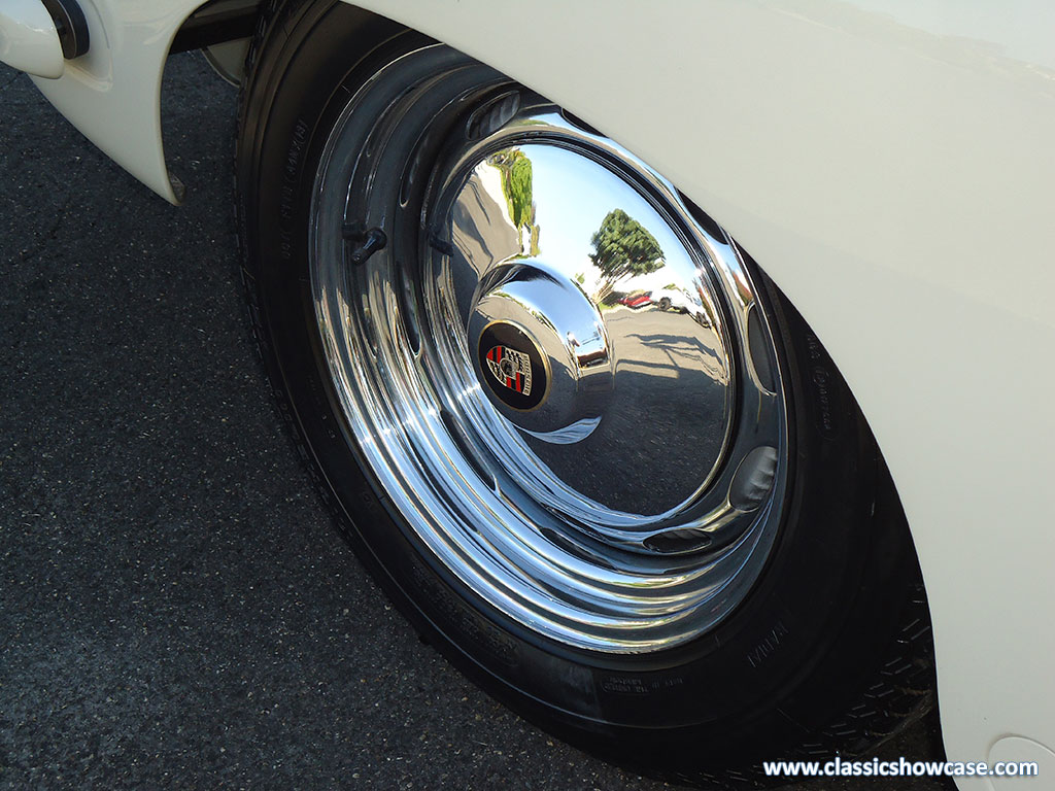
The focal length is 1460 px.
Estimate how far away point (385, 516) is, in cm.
100.6
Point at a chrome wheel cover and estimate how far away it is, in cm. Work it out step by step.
Location: (546, 357)
Opposite edges: (374, 75), (707, 627)
Size in the image = sqrt((707 - 374)**2 + (627 - 75)**2) = 645 px
True size ~ 40.0 cm
Distance = focal length * true size / size in the image = 1460 * 40.0 / 645 = 90.5 cm
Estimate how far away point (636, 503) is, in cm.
92.8
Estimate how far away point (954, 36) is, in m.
0.597
